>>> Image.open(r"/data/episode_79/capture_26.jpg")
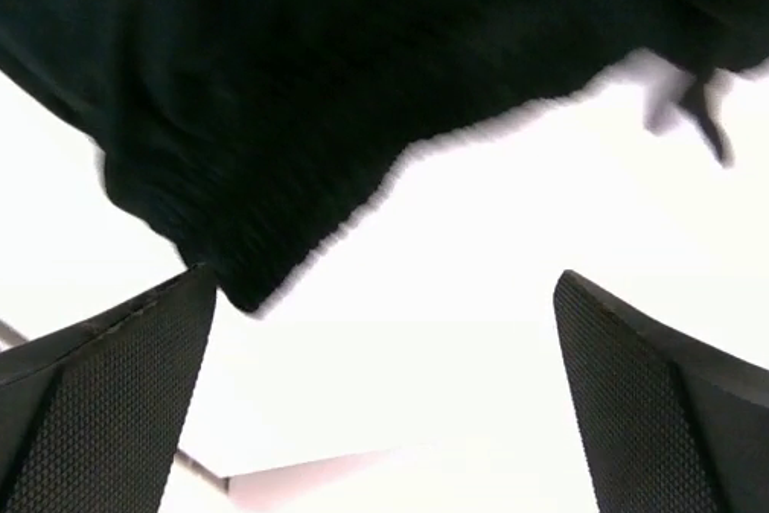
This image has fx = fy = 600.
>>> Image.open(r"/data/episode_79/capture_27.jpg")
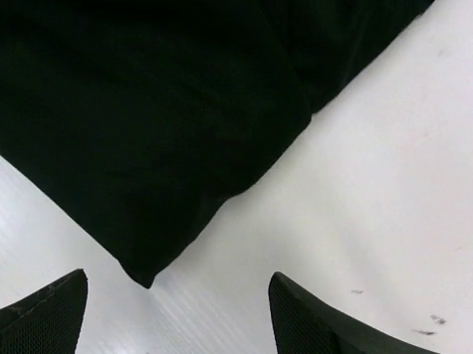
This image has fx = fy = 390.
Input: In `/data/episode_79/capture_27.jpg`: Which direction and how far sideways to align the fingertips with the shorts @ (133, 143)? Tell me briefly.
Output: Maybe 2.2 cm left.
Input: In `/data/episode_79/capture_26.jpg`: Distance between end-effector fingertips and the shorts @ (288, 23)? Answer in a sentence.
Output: Distance is 7.3 cm.
